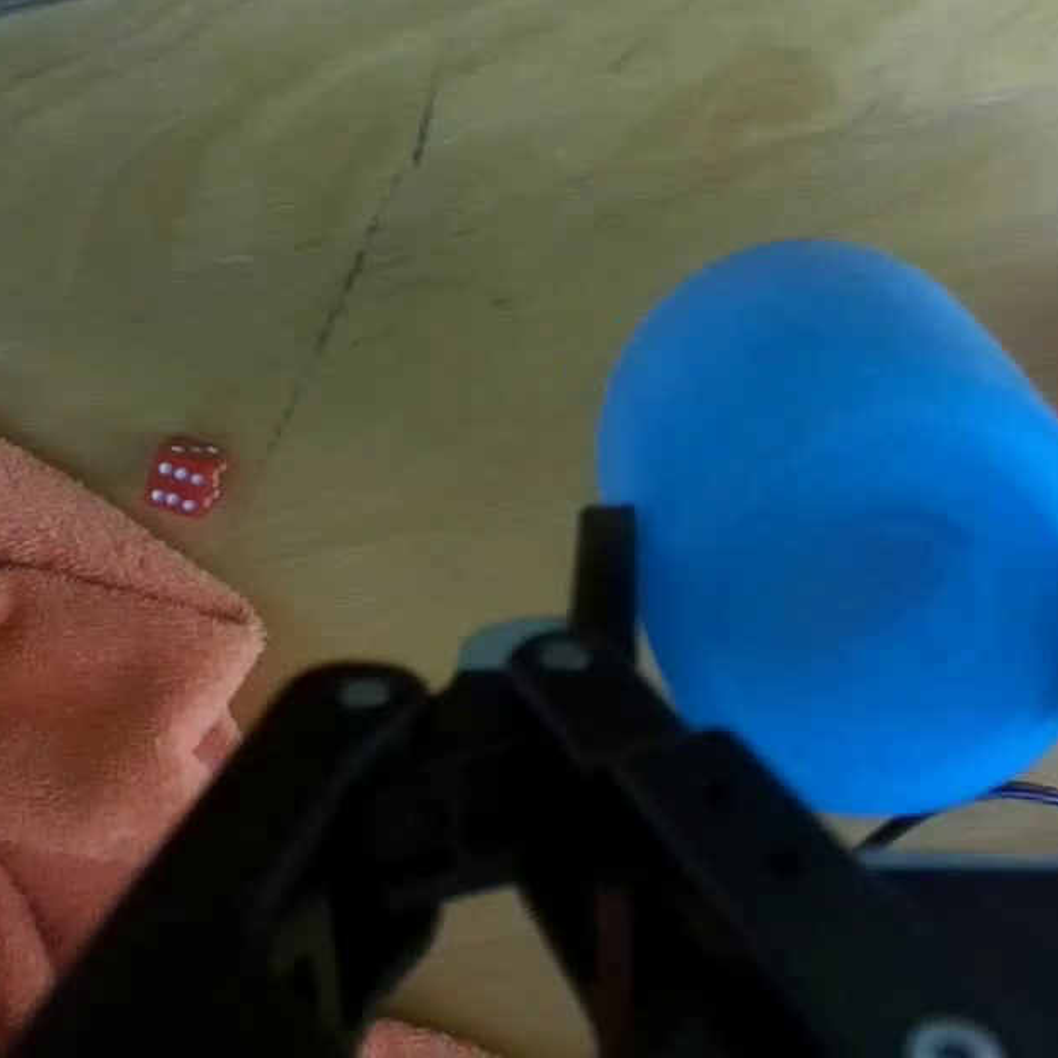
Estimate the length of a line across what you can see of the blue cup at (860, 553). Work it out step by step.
Real size ~ 8.8 cm
Opposite edges: (658, 306), (1031, 761)
Apparent size = sqrt((1031 - 658)**2 + (761 - 306)**2) = 588 px
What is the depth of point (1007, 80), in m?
0.30
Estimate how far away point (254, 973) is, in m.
0.08
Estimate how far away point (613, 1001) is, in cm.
10.3
